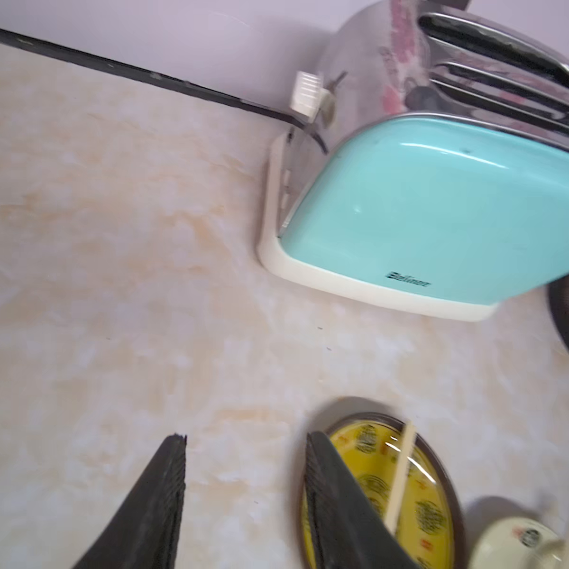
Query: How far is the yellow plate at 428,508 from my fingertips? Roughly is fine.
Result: 28 cm
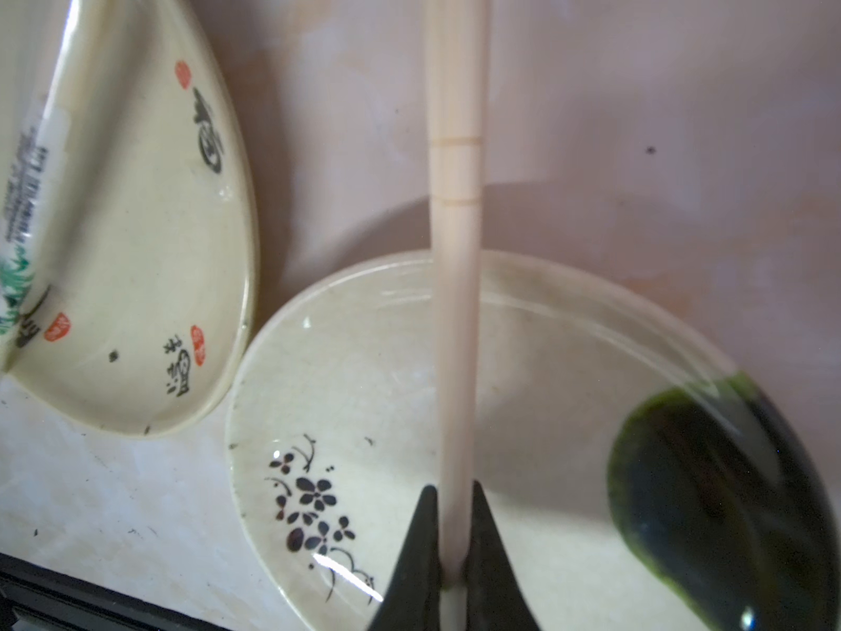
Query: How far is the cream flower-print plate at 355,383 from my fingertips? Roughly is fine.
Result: 4 cm
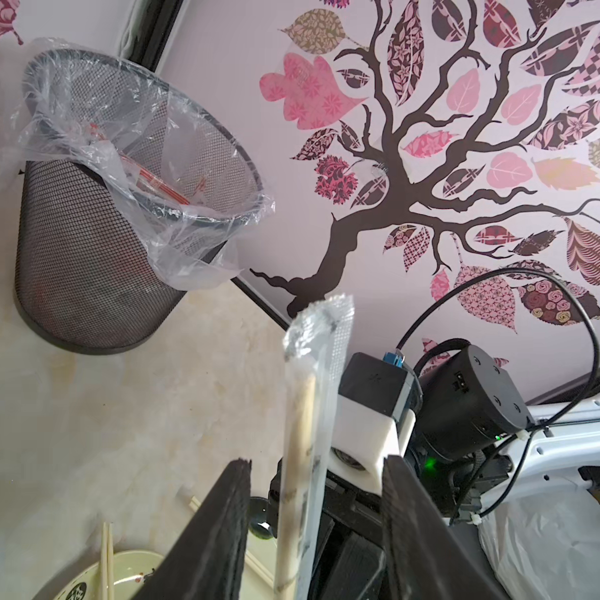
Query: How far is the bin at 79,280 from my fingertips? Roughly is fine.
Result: 37 cm
